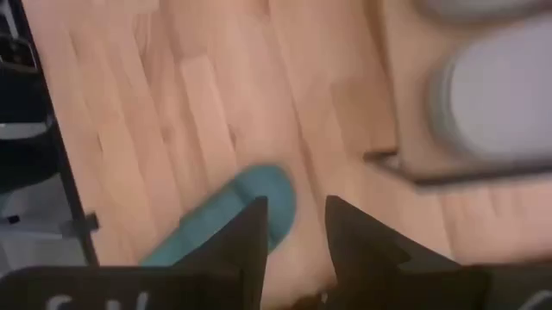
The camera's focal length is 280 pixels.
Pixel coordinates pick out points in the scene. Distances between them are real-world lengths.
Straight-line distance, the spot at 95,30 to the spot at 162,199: 0.255m.
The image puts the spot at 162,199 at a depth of 0.388m.
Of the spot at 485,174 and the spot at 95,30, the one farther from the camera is the spot at 95,30.
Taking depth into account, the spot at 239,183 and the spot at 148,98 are 0.177m apart.
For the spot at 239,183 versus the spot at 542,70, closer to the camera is the spot at 542,70.
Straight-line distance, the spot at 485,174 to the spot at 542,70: 0.066m.
